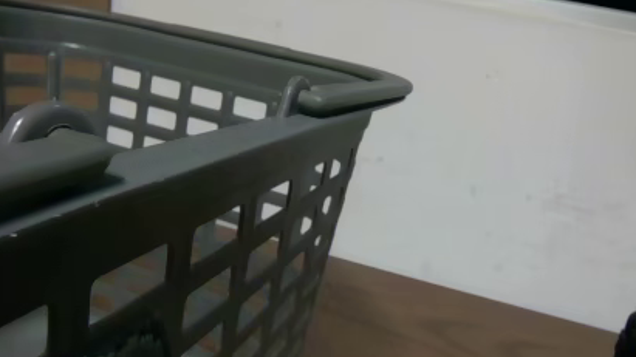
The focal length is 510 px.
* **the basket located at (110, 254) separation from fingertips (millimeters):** 51
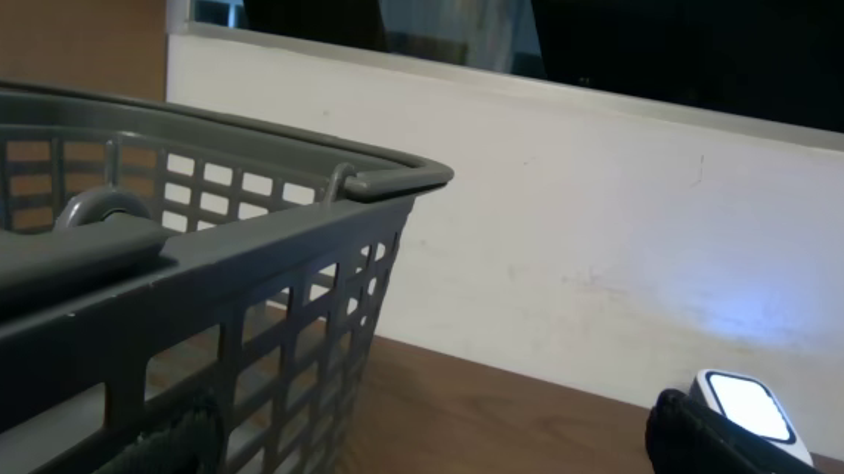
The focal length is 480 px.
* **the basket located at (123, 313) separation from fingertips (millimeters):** 57
